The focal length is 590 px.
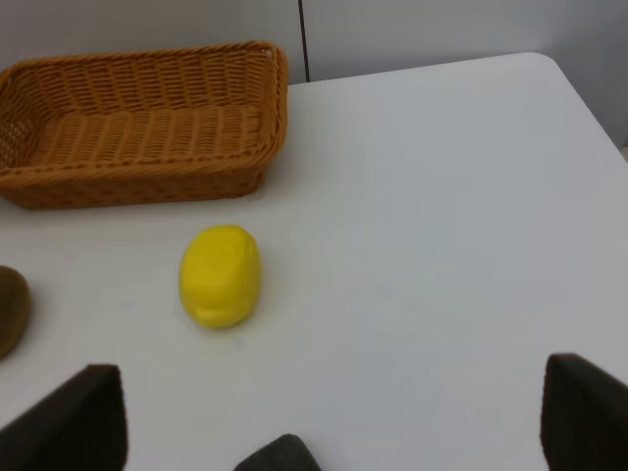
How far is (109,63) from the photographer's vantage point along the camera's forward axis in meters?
0.622

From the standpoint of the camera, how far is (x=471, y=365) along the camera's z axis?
418mm

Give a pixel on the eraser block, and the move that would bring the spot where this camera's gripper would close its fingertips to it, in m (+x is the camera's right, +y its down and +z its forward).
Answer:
[280, 454], offset (-0.024, 0.103, 0.249)

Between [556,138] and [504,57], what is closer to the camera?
[556,138]

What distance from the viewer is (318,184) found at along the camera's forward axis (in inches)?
22.01

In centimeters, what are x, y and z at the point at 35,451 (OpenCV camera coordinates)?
(-4.0, 3.1, 8.6)

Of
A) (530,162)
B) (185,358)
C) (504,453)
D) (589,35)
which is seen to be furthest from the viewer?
(589,35)

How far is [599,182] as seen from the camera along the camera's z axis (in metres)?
0.532

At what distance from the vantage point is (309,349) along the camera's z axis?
43.8 centimetres

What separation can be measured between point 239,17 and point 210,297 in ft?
1.179

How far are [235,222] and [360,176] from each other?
0.128 m

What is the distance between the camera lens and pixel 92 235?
1.760 feet

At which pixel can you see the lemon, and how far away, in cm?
(221, 276), 41.9 cm

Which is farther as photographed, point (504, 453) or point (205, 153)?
point (205, 153)

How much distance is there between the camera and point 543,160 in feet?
1.828

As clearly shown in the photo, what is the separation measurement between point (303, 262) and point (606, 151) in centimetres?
30.7

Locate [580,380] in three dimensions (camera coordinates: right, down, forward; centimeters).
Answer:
(4.6, 2.4, 10.3)

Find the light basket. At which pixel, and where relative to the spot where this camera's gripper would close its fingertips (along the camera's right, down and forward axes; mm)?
(148, 181), offset (-147, -82, 396)

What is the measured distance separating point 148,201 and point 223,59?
0.177m

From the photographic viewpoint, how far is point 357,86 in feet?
2.173
